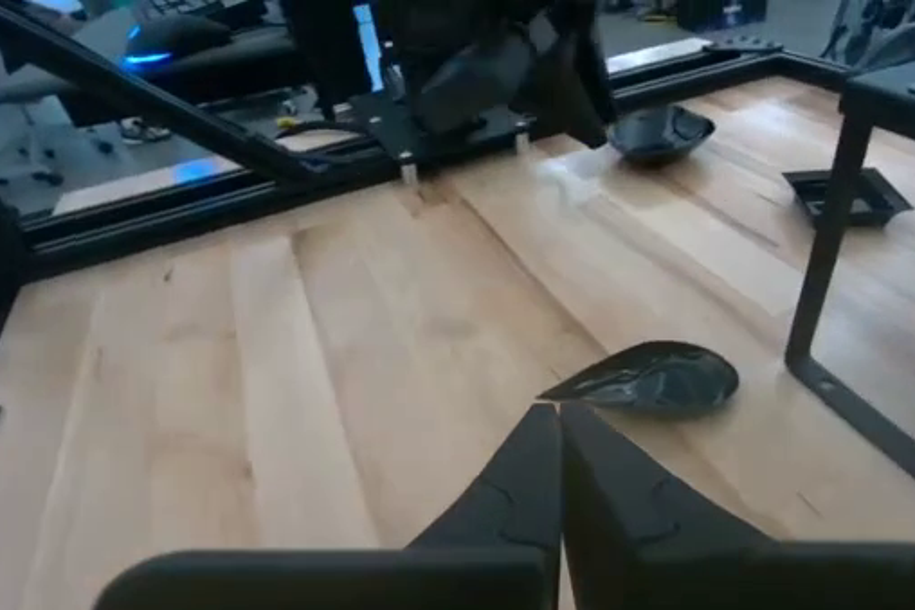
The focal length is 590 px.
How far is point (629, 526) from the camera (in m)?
0.064
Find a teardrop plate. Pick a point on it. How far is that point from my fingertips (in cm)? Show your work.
Where the fingertips would meet: pixel (559, 425), depth ≈ 10.9 cm
Teardrop plate: pixel (652, 382), depth ≈ 27.3 cm
Forward = object depth − fingertip depth = 27.3 − 10.9 = 16.4 cm
Right of the fingertips ≈ 6.0 cm
Down from the fingertips ≈ 0.8 cm
Total distance = √(forward² + right² + down²) = √(16.4² + 6.0² + 0.8²) = 17.5 cm
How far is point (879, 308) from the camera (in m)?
0.313
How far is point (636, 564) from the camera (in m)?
0.062
